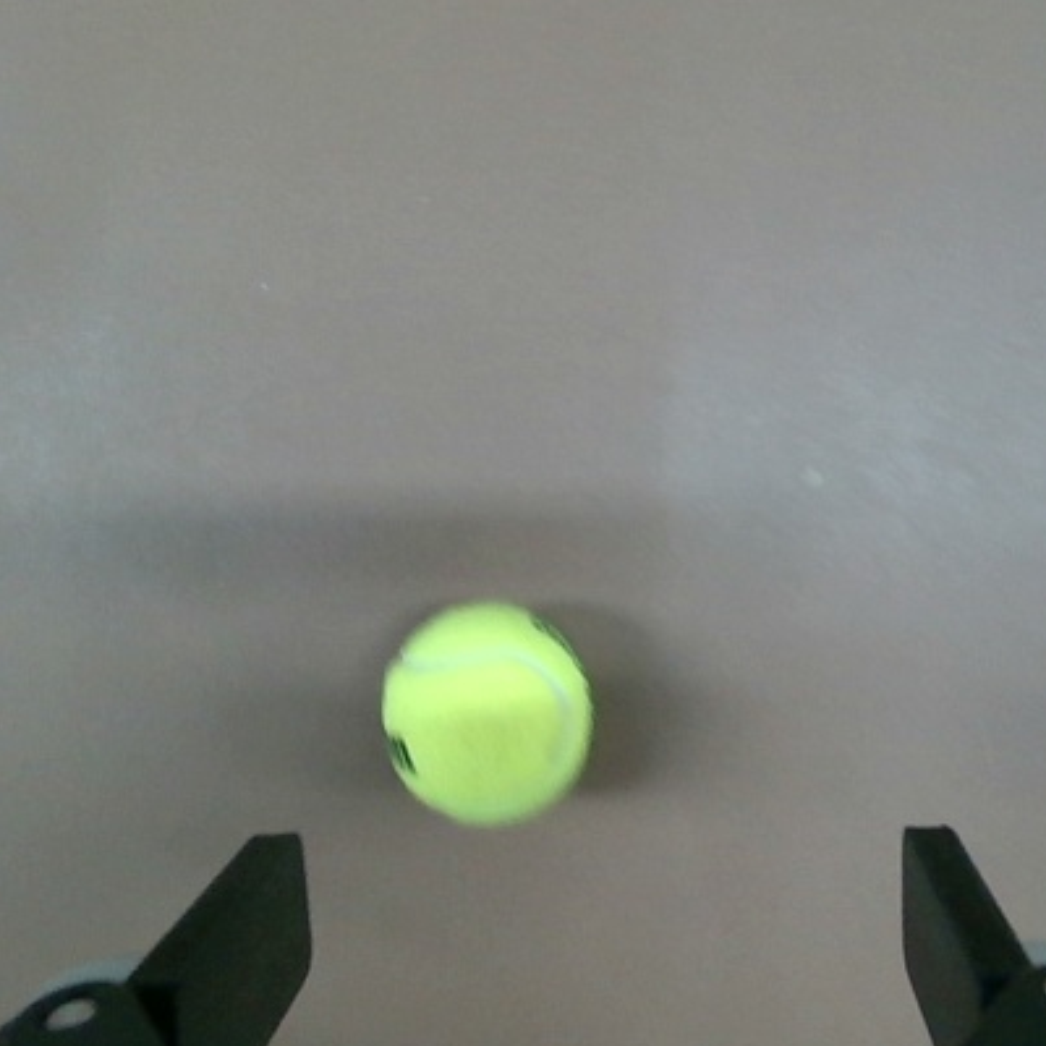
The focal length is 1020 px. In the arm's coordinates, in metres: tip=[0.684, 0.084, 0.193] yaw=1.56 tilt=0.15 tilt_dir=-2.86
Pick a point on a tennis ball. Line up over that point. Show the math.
Tennis ball: at (485, 689)
Spot straight below the gripper: (660, 669)
Error right in the picture ≈ -0.050 m
Error up in the picture ≈ 0.002 m
Picture right, in the arm's axes = (cos(yaw), sin(yaw)) = (cos(1.56), sin(1.56)) = (0.011, 1.000)
Picture up, in the arm's axes = (-sin(yaw), cos(yaw)) = (-1.000, 0.011)
Move = error right × picture right + error up × picture up = -0.050 × (0.011, 1.000) + 0.002 × (-1.000, 0.011) = (-0.003, -0.050) m
Goal = tip + move = (0.684, 0.084) + (-0.003, -0.050) = (0.681, 0.034) m
Distance to move = √((-0.003)² + (-0.050)²) = 0.050 m
Lined up before moving (within 0.02 m)? 0.050 ≥ 0.02, so no
